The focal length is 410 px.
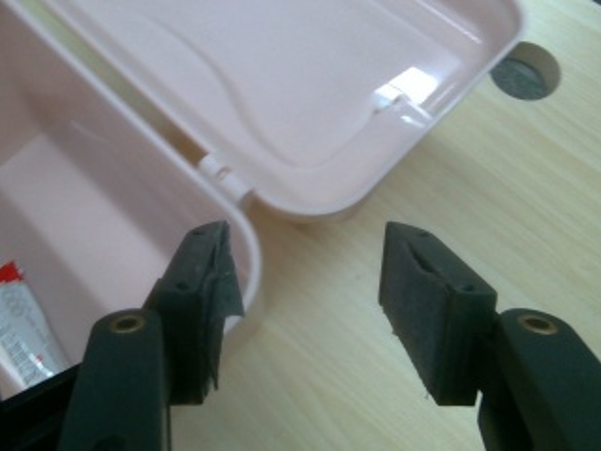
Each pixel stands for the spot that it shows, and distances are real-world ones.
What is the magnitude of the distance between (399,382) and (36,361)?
0.713 ft

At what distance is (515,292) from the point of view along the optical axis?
0.848 ft

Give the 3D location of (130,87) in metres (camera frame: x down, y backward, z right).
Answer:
(-0.102, -0.292, -0.126)

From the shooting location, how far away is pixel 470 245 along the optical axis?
26.6cm

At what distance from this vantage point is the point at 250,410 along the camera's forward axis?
0.772 ft

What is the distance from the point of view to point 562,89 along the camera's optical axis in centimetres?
30.0

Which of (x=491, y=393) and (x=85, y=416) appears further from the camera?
(x=491, y=393)

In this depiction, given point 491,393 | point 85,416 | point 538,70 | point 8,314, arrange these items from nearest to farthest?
1. point 85,416
2. point 491,393
3. point 8,314
4. point 538,70

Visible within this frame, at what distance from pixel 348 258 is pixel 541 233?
0.404ft

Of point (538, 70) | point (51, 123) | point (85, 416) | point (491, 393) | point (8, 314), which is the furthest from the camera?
point (538, 70)

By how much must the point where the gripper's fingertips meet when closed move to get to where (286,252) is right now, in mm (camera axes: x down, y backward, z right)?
(11, -149, -9)

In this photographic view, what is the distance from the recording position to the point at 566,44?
311 millimetres

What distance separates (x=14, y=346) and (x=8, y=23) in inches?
7.33

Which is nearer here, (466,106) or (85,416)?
(85,416)

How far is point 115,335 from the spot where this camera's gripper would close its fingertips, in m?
0.059

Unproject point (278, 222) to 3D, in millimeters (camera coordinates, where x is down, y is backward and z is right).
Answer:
(-2, -267, -15)

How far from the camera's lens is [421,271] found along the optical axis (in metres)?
0.083

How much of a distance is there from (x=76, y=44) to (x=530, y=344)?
355 millimetres

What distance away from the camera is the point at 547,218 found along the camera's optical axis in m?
0.272

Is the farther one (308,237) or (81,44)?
(81,44)

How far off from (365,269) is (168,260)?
0.409ft

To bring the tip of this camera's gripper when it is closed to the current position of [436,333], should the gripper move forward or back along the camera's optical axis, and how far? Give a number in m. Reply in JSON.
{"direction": "back", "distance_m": 0.036}

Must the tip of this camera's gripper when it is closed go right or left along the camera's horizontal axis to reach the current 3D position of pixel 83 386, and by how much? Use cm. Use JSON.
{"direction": "left", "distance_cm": 2.9}

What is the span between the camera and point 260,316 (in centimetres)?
25.0

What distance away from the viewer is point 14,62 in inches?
8.79

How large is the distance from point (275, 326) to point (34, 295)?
0.154m

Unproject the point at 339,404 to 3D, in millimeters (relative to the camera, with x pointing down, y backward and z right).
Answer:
(104, -238, 22)
